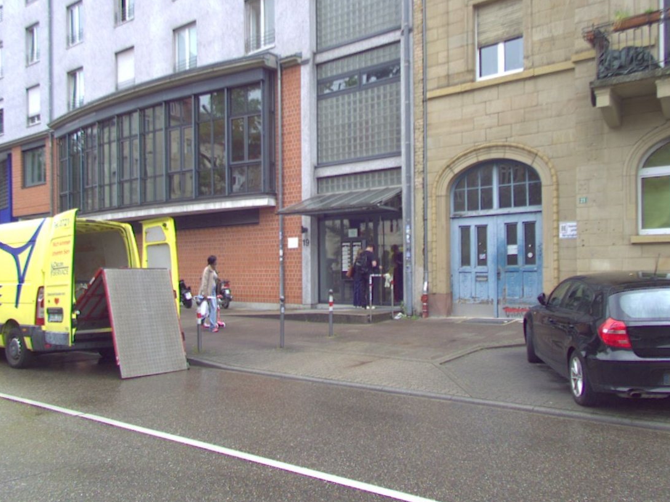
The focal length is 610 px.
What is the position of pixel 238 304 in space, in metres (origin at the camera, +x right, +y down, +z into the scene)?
(-3.09, 1.66, 19.42)

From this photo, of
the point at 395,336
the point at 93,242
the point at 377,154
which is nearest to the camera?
the point at 93,242

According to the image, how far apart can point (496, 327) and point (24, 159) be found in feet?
80.4

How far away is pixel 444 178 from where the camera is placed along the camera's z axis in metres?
15.2

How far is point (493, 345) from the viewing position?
11111 millimetres

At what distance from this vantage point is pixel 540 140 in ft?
45.3

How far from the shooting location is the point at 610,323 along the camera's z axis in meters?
6.50

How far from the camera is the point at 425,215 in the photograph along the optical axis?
1549 centimetres

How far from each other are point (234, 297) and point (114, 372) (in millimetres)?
9980

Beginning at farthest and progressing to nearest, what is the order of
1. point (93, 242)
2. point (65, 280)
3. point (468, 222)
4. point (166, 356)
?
point (468, 222)
point (93, 242)
point (166, 356)
point (65, 280)

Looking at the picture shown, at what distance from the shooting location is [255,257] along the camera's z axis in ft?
62.3

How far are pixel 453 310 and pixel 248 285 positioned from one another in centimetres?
689

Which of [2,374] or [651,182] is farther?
[651,182]

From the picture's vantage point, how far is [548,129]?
44.9ft

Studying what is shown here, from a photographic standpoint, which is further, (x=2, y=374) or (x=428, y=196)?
(x=428, y=196)

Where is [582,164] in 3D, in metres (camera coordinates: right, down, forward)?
(5.05, -1.71, 12.89)

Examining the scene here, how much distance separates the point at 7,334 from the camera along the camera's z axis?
33.9ft

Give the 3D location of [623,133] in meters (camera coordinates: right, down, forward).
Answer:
(5.65, -2.24, 12.43)

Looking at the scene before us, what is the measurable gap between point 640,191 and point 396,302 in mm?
7705

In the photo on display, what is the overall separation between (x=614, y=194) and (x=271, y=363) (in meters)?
7.61

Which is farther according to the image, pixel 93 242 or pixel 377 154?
pixel 377 154

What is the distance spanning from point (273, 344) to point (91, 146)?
679 inches

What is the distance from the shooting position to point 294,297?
710 inches
